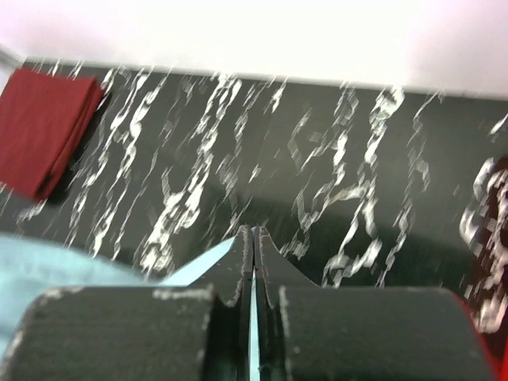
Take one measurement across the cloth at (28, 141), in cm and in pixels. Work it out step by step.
Real size ≈ 20.7 cm
Edges: (7, 184), (60, 77)
Size in the image = sqrt((60 - 7)^2 + (184 - 77)^2) = 119 px
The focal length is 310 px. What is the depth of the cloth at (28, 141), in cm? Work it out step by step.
Depth = focal length * real size / size in the image = 310 * 20.7 / 119 = 53.9 cm
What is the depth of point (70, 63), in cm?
58.4
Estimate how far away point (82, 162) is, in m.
0.49
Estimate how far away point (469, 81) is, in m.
0.30
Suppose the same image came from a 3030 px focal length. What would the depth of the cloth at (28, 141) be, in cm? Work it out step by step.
Depth = focal length * real size / size in the image = 3030 * 20.7 / 119 = 527.1 cm
